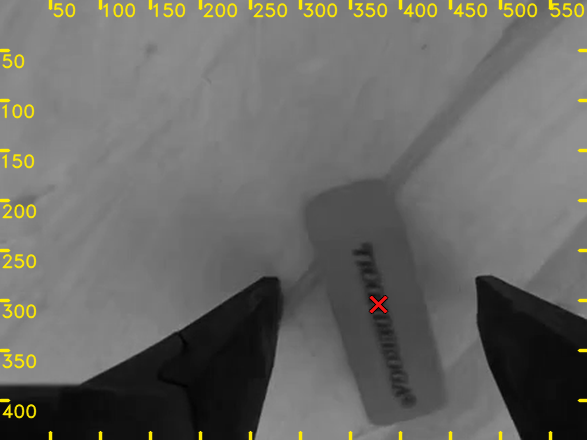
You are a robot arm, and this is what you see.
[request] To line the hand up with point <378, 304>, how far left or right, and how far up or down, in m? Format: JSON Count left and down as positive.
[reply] {"left_m": -0.001, "down_m": 0.004}
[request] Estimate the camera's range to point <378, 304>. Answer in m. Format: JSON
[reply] {"value_m": 0.110}
